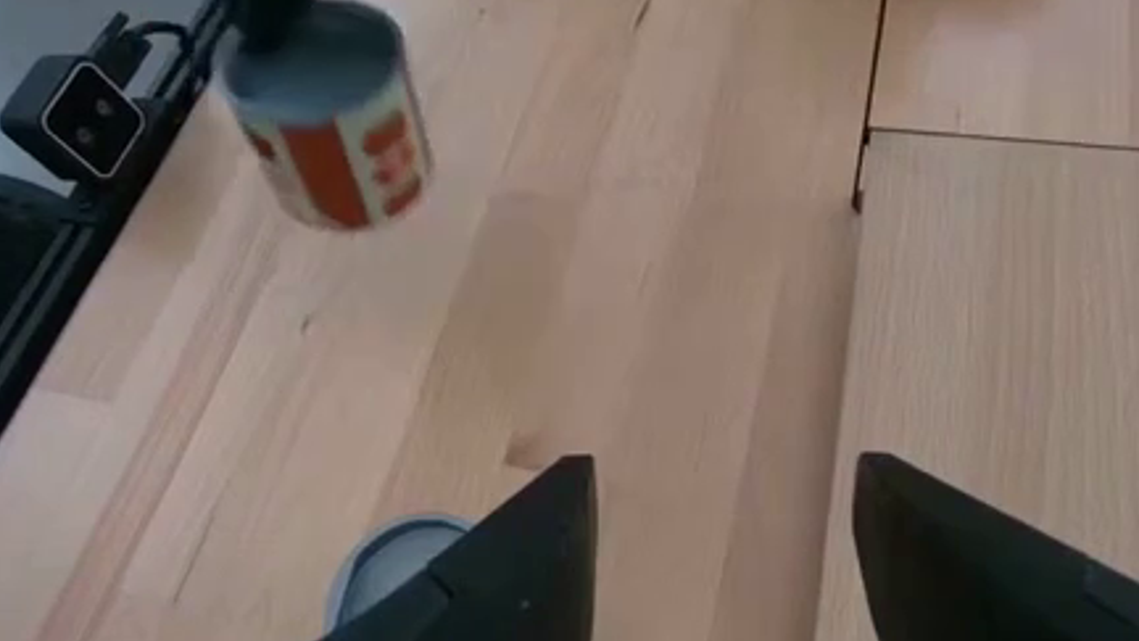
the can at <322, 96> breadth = 5.6 cm.
